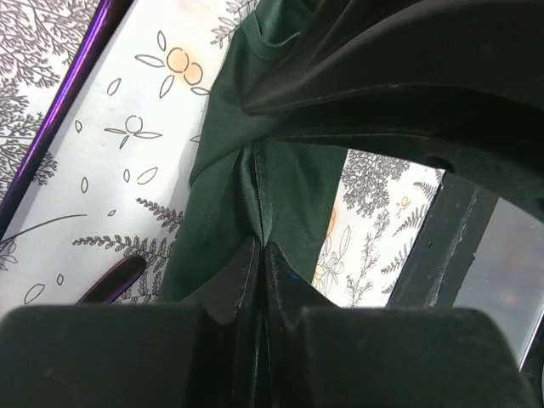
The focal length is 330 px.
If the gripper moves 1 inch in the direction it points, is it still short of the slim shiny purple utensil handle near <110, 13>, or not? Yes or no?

Yes.

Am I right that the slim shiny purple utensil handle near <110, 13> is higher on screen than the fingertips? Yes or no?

Yes.

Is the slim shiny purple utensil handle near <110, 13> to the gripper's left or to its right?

Pretty sure it's left.

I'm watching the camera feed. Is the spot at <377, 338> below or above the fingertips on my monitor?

In the image, the spot at <377, 338> is below the fingertips.

